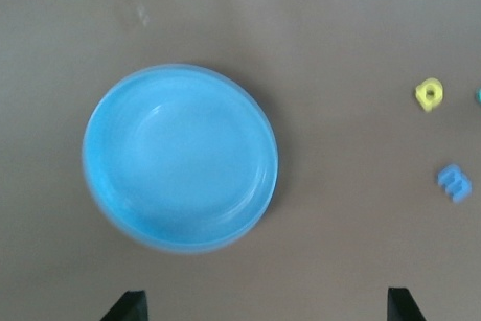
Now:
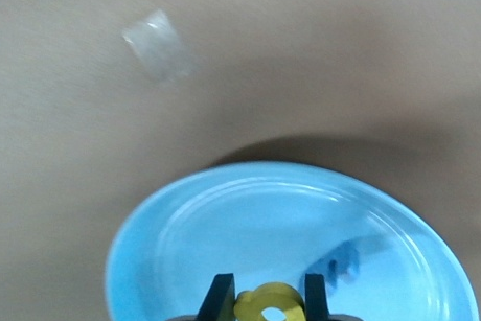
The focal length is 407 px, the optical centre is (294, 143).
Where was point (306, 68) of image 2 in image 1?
[198, 29]
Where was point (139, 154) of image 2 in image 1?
[109, 68]
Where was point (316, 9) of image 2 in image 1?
[204, 3]
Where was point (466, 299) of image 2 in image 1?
[269, 146]
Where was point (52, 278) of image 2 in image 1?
[40, 147]
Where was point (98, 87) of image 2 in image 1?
[92, 30]
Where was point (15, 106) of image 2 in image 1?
[41, 37]
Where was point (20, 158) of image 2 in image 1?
[37, 67]
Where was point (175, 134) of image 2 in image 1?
[130, 58]
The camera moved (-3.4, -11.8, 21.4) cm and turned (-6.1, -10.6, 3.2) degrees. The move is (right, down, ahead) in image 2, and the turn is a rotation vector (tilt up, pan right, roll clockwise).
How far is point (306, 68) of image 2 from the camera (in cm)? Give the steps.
Match in image 1: (198, 29)
Lens distortion: small
Corrected for the turn = (198, 29) rotated by (6.1, 10.6, -3.2) degrees = (266, -12)
Disparity in y = -12 - 68 = -80 px
Pixels from centre = -12 - 143 = -155 px
Depth = (focal length * move down - pixels from centre * move ahead) / disparity = (407 * (-11.8) - (-155) * 21.4) / (-80) = (-4802.6 - (-3317)) / (-80) = -1485.6 / (-80) = 18.6 cm
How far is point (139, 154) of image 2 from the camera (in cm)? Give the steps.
Match in image 1: (109, 68)
Lens distortion: small
Corrected for the turn = (109, 68) rotated by (6.1, 10.6, -3.2) degrees = (186, 37)
Disparity in y = 37 - 154 = -117 px
Pixels from centre = 37 - 143 = -106 px
Depth = (focal length * move down - pixels from centre * move ahead) / disparity = (407 * (-11.8) - (-106) * 21.4) / (-117) = (-4802.6 - (-2268.4)) / (-117) = -2534.2 / (-117) = 21.7 cm
